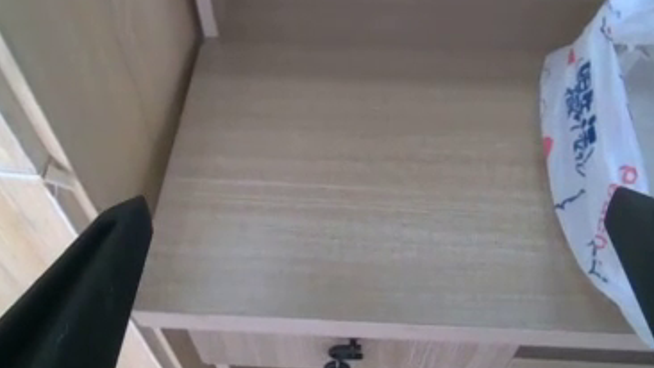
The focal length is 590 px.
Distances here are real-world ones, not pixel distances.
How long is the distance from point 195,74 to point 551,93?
0.345 m

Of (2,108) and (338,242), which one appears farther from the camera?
(338,242)

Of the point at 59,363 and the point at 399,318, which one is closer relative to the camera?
the point at 59,363

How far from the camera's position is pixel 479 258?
482 millimetres

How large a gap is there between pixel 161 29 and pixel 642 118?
18.00 inches

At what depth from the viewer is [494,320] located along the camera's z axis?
445 mm

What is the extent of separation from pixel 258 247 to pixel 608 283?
0.865ft

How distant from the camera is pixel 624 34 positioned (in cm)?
58.2

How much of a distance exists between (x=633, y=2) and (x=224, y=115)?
1.270 ft

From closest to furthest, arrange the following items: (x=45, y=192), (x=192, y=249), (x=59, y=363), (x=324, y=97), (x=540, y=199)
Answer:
(x=59, y=363) < (x=45, y=192) < (x=192, y=249) < (x=540, y=199) < (x=324, y=97)

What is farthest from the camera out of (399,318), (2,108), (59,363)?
(399,318)

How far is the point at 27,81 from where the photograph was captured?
0.352 metres

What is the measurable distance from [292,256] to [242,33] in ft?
0.953

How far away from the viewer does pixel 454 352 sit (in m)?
0.520

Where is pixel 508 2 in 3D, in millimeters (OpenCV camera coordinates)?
(205, -204, 702)

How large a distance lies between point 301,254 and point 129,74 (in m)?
0.202

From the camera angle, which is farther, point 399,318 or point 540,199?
point 540,199

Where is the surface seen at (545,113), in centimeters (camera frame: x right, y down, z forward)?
(19.9, -6.3, 55.6)

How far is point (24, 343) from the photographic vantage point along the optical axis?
0.088m

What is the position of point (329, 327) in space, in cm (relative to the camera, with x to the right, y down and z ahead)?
(0.1, 11.0, 44.8)

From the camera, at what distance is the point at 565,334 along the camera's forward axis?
0.444m

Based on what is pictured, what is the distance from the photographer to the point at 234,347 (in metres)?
0.531

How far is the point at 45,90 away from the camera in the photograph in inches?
14.66
